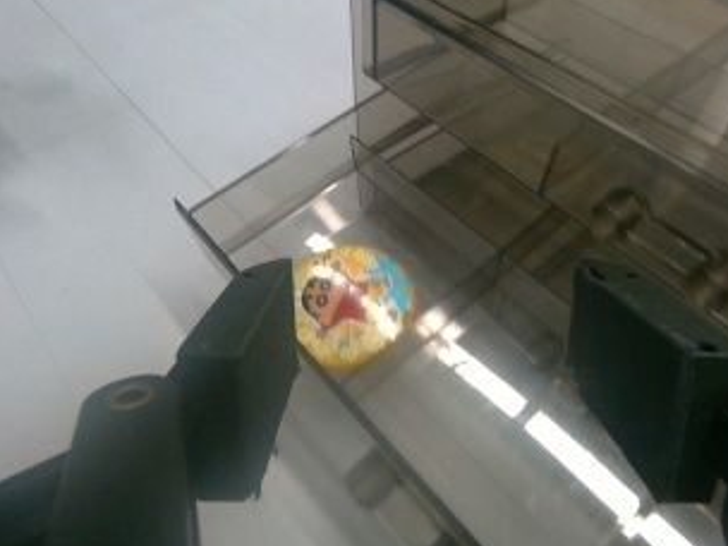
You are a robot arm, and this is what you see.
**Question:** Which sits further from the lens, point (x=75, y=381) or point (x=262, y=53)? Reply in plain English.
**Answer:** Between point (x=75, y=381) and point (x=262, y=53), the one that lies farther from the camera is point (x=262, y=53).

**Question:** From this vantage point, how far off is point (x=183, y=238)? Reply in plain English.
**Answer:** The range from the camera to point (x=183, y=238) is 23.5 centimeters.

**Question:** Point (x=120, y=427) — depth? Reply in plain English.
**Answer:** Relative to the camera, point (x=120, y=427) sits at a depth of 6.2 centimeters.

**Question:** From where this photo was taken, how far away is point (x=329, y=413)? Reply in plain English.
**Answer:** In camera coordinates, point (x=329, y=413) has a depth of 18.4 centimeters.

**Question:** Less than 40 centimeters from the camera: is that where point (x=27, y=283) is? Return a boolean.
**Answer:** True

